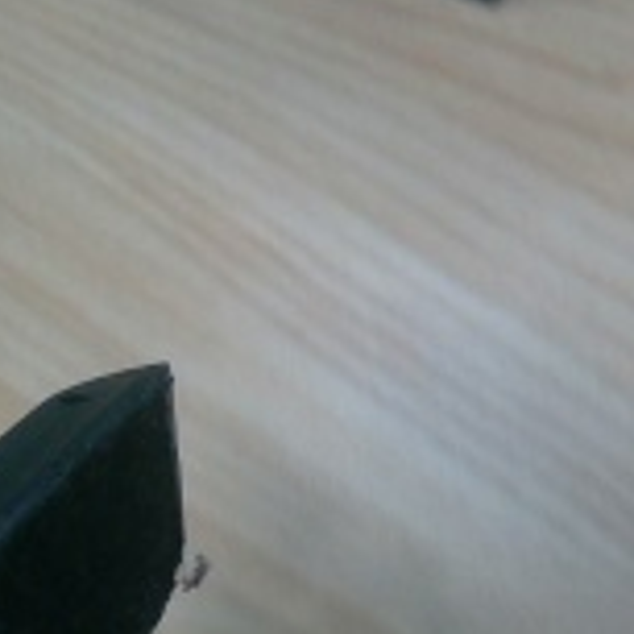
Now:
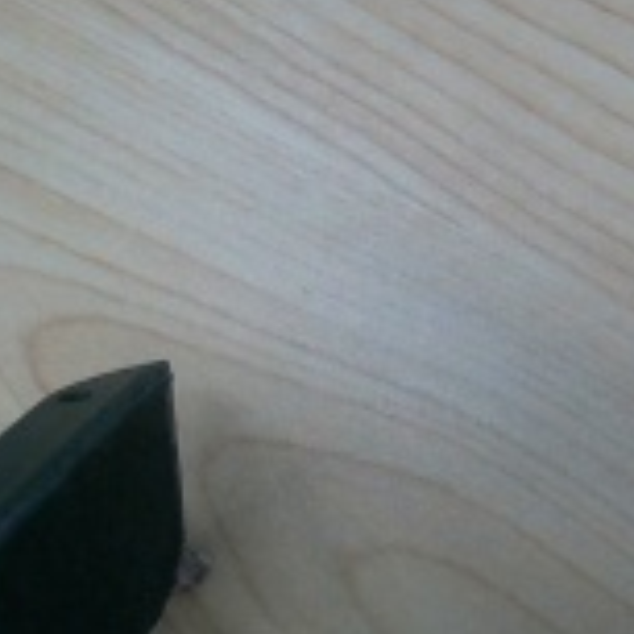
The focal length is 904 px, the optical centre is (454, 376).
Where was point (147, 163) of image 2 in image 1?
[332, 512]
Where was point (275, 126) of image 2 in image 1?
[460, 473]
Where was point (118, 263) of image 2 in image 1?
[305, 628]
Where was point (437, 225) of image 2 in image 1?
[632, 597]
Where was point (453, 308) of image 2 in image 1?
out of view
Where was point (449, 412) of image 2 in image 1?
out of view
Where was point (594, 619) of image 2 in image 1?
out of view
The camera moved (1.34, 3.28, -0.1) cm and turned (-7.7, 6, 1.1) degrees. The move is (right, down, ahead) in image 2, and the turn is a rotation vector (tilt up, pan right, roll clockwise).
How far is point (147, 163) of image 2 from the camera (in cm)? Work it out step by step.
Match in image 1: (332, 512)
Lens distortion: small
Corrected for the turn = (332, 512) rotated by (7.7, -6, -1.1) degrees = (237, 394)
Parallax in y = 394 - 163 = 231 px
Pixels from centre = 394 - 376 = 18 px
Depth = (focal length * move down - pixels from centre * move ahead) / parallax = (904 * 3.28 - 18 * (-0.1)) / 231 = (2965.12 - (-1.8)) / 231 = 2966.92 / 231 = 12.8 cm
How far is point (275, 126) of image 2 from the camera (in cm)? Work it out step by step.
Match in image 1: (460, 473)
Lens distortion: small
Corrected for the turn = (460, 473) rotated by (7.7, -6, -1.1) degrees = (366, 352)
Parallax in y = 352 - 126 = 226 px
Pixels from centre = 352 - 376 = -24 px
Depth = (focal length * move down - pixels from centre * move ahead) / parallax = (904 * 3.28 - (-24) * (-0.1)) / 226 = (2965.12 - 2.4) / 226 = 2962.72 / 226 = 13.1 cm
